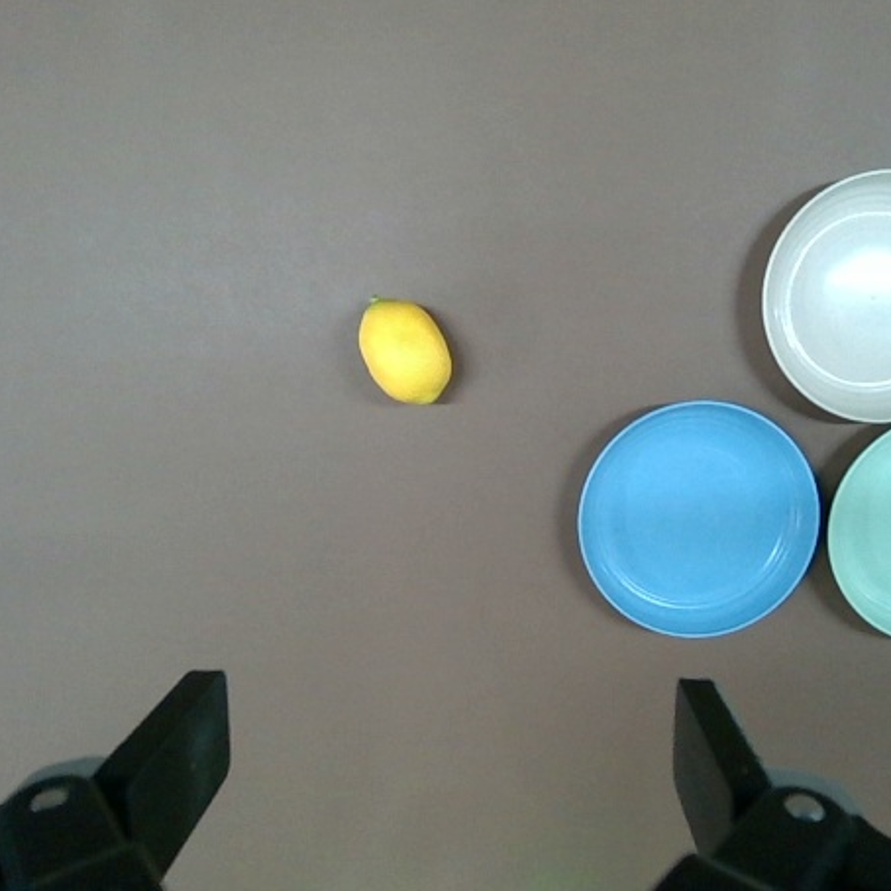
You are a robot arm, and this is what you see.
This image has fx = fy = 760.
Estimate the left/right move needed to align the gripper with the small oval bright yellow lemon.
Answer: left by 6.3 centimeters
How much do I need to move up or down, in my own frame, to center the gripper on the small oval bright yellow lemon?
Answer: up by 8.3 centimeters
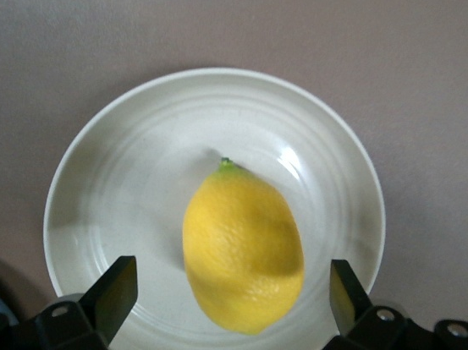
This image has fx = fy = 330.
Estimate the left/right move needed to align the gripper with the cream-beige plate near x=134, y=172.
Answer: left by 6.2 centimeters
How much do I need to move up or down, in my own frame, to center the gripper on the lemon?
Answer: up by 1.5 centimeters
